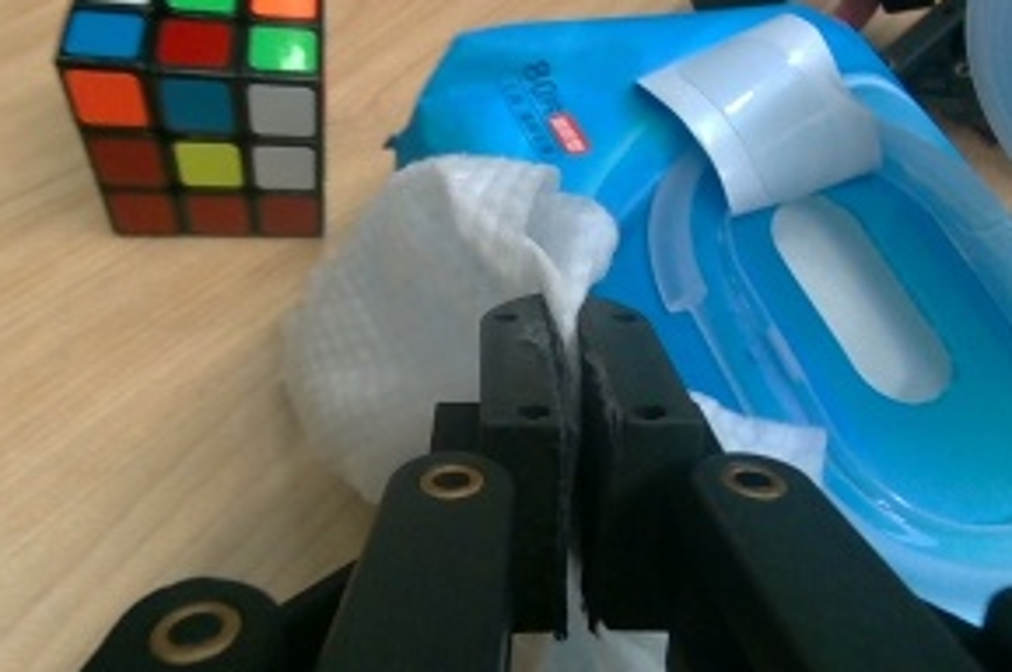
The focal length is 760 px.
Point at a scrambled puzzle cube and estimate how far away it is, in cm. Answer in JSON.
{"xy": [190, 47], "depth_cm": 16.7}
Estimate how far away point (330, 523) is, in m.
0.174
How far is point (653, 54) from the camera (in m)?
0.164
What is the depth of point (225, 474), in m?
0.176
